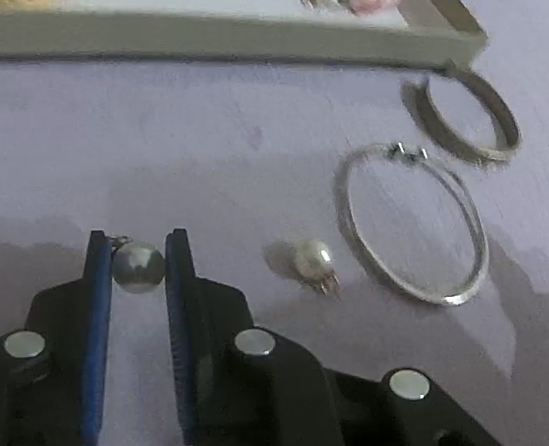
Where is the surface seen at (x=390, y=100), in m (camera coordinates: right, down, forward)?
(0.057, -0.055, 0.233)

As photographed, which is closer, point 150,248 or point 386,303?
point 150,248

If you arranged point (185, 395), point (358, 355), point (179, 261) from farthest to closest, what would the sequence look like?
point (358, 355) > point (179, 261) > point (185, 395)

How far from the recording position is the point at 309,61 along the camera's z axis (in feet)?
0.743

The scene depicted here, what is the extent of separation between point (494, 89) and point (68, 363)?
10.44 inches

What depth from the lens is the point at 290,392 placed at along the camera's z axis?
0.075 meters

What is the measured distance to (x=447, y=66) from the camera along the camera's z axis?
0.259m

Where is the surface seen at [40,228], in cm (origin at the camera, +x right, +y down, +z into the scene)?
(-6.9, 0.3, 14.0)

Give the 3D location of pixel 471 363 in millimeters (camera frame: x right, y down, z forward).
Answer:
(75, 54, 174)

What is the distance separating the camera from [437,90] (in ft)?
0.833

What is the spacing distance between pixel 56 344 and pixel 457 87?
9.80 inches

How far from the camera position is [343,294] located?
0.555 ft

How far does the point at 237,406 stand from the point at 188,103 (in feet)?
0.451

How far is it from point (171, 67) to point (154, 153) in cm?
4.6

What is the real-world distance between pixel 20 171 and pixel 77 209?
0.076 ft

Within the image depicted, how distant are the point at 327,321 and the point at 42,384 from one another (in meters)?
0.104

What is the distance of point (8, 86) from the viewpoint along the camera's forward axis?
6.32 inches

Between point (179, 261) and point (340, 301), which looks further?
point (340, 301)

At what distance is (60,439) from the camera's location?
2.59 inches

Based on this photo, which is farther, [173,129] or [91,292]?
[173,129]

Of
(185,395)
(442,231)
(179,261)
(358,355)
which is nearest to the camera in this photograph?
(185,395)

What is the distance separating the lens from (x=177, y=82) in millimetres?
191

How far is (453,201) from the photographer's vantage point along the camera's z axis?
0.213 m
